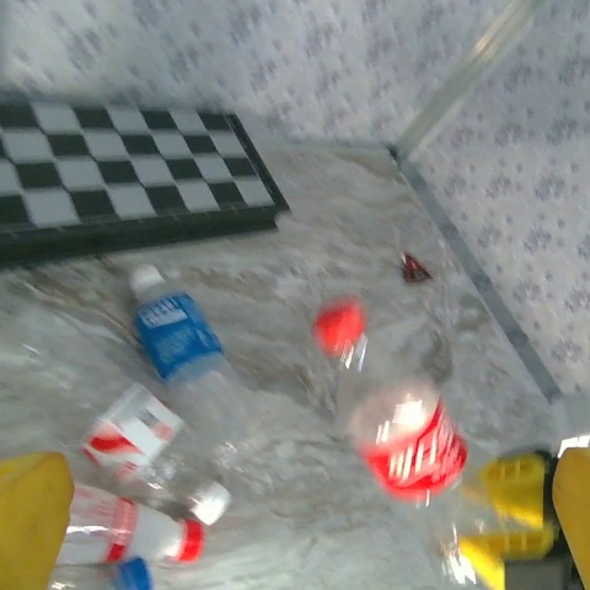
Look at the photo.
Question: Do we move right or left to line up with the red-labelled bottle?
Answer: right

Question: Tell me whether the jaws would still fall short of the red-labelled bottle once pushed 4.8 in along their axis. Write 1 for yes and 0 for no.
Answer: 1

